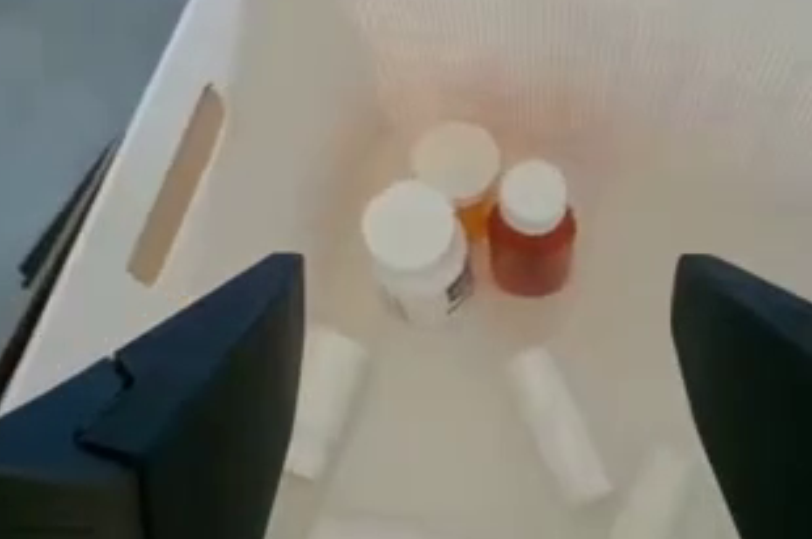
> Say how far the bottle near (530, 226) is from the small white roll near (553, 422). In inches, please. No need to be exact.
Approximately 4 inches.
